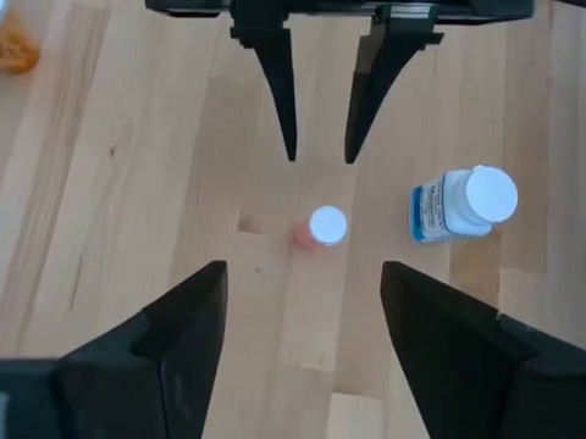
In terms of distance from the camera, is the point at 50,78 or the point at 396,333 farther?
the point at 50,78

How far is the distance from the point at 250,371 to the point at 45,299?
6.50 inches

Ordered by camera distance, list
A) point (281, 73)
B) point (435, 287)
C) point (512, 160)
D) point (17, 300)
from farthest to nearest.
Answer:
point (512, 160)
point (17, 300)
point (281, 73)
point (435, 287)

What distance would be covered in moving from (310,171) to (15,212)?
0.787ft

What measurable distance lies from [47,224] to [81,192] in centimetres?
3.6

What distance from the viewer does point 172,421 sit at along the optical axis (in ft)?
0.221

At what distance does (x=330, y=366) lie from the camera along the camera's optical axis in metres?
0.318

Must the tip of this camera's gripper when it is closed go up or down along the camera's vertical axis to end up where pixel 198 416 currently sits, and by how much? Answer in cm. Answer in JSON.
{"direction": "down", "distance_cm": 2.5}

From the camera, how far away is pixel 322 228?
274mm

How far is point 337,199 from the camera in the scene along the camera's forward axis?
1.129ft

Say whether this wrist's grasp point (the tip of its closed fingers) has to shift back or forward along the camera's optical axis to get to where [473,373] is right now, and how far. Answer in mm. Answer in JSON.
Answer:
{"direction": "back", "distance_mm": 40}

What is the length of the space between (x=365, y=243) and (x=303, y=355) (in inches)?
4.19

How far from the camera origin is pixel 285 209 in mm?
333

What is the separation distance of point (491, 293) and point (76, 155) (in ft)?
1.220

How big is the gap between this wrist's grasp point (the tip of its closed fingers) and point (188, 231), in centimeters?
22.0

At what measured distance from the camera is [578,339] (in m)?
0.368

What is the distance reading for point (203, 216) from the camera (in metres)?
0.317

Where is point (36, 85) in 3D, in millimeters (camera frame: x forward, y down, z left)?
(306, -111, 213)

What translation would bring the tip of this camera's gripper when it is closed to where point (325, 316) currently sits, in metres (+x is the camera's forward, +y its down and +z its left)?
(0.214, 0.062, -0.024)

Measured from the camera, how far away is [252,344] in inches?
12.12

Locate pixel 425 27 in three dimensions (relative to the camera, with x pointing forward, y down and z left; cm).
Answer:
(19.1, -9.2, -6.3)

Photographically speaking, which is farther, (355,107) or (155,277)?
(155,277)

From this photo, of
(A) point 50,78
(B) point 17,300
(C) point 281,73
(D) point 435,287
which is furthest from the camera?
(A) point 50,78

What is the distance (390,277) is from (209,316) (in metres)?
0.047

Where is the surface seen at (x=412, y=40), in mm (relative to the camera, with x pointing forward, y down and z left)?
(194, -87, -57)

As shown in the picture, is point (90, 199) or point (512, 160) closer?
point (90, 199)

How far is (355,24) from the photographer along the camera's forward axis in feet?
1.245
